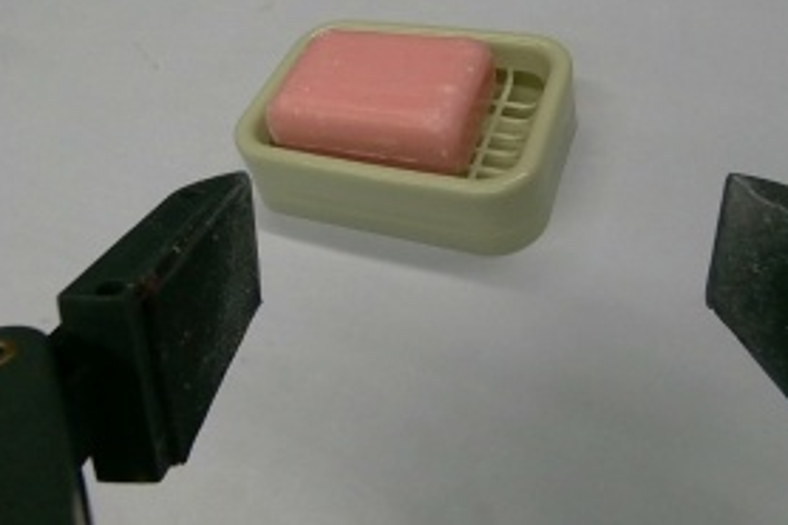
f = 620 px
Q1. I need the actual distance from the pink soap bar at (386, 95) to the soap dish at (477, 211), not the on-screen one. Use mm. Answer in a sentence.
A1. In the real scene, the pink soap bar at (386, 95) and the soap dish at (477, 211) are separated by 53 mm, point to point.

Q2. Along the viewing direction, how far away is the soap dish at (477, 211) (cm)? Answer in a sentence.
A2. The estimated depth of the soap dish at (477, 211) from the camera is 20.5 cm.

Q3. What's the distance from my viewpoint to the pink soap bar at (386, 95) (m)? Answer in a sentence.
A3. Measured from the camera, the pink soap bar at (386, 95) is 0.219 m away.

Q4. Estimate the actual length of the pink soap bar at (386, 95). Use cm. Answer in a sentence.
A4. End to end, the pink soap bar at (386, 95) spans about 7.8 cm.

